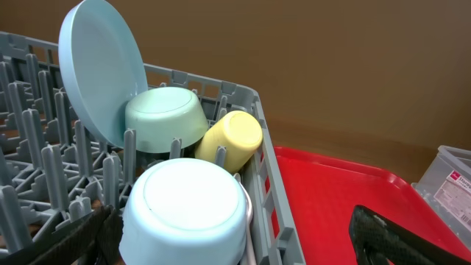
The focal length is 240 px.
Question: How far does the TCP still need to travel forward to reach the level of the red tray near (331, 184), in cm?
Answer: 26.5 cm

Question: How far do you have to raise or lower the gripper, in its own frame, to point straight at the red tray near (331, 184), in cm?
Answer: 19.3 cm down

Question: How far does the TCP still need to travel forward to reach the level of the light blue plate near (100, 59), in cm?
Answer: 24.2 cm

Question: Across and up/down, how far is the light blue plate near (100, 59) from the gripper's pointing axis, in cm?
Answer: 17.3 cm left, 2.3 cm up

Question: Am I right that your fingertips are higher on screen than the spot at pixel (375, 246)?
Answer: yes

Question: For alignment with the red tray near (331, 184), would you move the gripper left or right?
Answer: right

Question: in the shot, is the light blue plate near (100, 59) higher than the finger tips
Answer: yes

